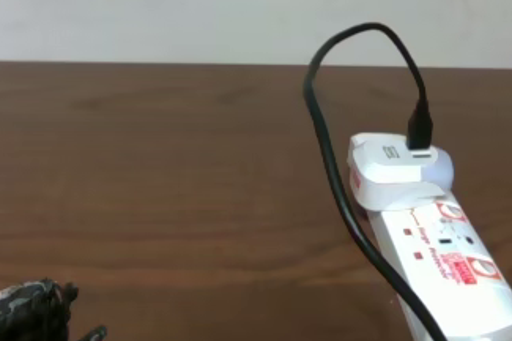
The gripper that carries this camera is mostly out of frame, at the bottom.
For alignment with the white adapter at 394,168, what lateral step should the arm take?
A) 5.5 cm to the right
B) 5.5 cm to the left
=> A) 5.5 cm to the right
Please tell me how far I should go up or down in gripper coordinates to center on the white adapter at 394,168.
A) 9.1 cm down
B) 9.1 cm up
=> A) 9.1 cm down
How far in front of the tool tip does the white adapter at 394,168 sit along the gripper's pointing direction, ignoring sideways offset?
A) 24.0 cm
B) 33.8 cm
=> A) 24.0 cm
